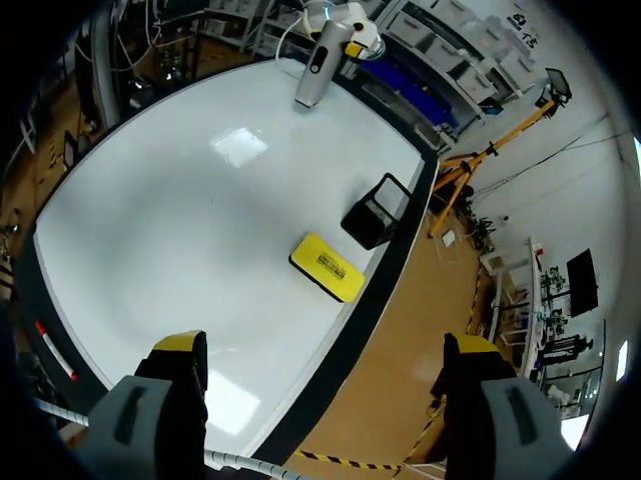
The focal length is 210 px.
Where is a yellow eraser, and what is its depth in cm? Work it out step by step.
Position in the image: (312, 257)
Endpoints: (299, 245), (357, 294)
Size in the image = √((357 - 299)² + (294 - 245)²) = 76 px
True size ≈ 10.9 cm
Distance = focal length · true size / size in the image = 210 · 10.9 / 76 = 30.1 cm
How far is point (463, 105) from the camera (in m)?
1.386
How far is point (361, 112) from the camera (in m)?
0.519
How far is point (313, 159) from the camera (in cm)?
38.2
